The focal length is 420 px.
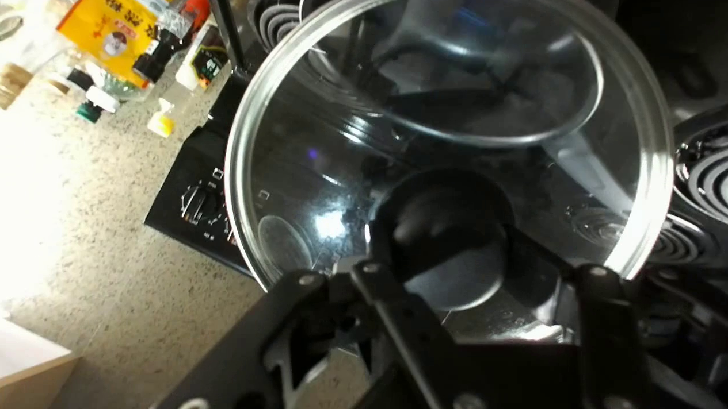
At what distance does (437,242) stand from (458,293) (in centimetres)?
2.0

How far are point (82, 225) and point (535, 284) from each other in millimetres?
819

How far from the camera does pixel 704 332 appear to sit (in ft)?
0.323

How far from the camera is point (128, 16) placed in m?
0.581

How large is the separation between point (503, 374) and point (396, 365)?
2.2cm

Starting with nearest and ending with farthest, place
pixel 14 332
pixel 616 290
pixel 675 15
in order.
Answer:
pixel 616 290 → pixel 675 15 → pixel 14 332

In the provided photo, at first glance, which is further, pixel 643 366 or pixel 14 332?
pixel 14 332

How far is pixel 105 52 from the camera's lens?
57.3 cm

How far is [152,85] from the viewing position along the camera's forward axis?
609mm

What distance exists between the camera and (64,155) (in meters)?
0.756

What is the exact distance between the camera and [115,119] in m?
0.777

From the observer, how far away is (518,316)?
0.196 meters

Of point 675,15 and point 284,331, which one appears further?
point 675,15

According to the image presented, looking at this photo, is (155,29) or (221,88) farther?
(221,88)

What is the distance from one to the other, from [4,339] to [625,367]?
2.848 ft

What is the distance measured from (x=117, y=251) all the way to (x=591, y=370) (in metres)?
0.819

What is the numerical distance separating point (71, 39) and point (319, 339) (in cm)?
61.7

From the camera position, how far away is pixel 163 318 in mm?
736

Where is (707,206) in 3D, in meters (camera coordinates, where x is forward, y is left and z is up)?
(0.414, -0.340, -0.002)

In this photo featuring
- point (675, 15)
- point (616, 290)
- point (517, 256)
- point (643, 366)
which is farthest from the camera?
point (675, 15)

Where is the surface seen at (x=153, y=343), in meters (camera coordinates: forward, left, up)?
(0.729, 0.362, -0.239)

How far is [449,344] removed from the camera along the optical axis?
0.086m

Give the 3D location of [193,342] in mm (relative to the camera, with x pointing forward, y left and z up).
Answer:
(738, 297, -242)
